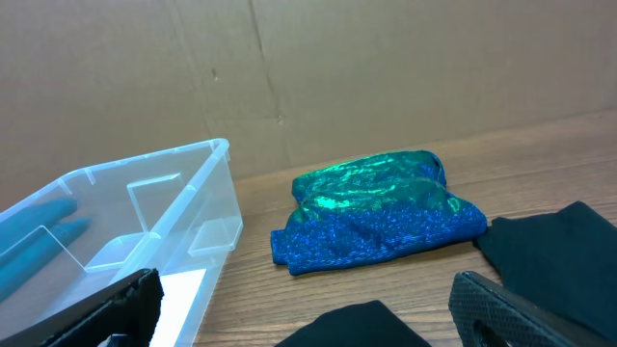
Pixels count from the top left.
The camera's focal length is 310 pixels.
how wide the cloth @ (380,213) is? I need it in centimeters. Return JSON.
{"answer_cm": 22.6}
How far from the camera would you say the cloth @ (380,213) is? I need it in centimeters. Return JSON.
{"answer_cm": 37.1}
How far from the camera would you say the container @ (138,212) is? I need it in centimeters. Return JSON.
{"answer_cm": 50.7}
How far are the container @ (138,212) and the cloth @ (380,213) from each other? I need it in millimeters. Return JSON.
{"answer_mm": 386}
